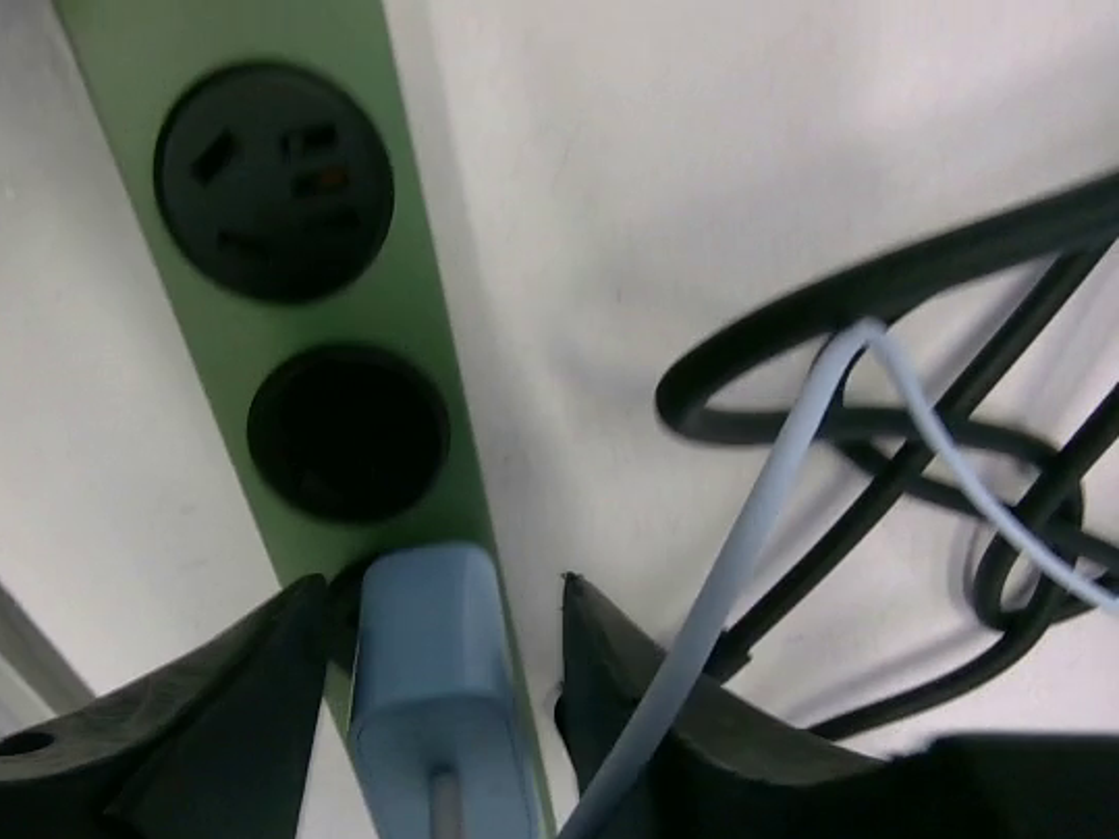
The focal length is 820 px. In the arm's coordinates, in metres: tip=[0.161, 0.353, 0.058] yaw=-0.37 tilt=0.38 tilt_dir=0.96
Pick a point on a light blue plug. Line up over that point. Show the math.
Light blue plug: pixel (434, 684)
Spot straight below the gripper: (442, 595)
Offset right in the picture ≈ -0.002 m
Offset up in the picture ≈ 0.000 m
Picture right, in the arm's axes = (cos(yaw), sin(yaw)) = (cos(-0.37), sin(-0.37)) = (0.932, -0.362)
Picture up, in the arm's axes = (-sin(yaw), cos(yaw)) = (0.362, 0.932)
Move = offset right × picture right + offset up × picture up = -0.002 × (0.932, -0.362) + 0.000 × (0.362, 0.932) = (-0.002, 0.001) m
Goal = tip + move = (0.161, 0.353) + (-0.002, 0.001) = (0.159, 0.354) m
Distance to move = √((-0.002)² + 0.001²) = 0.002 m
Lined up to begin with (within 0.02 m)? 0.002 < 0.02, so yes
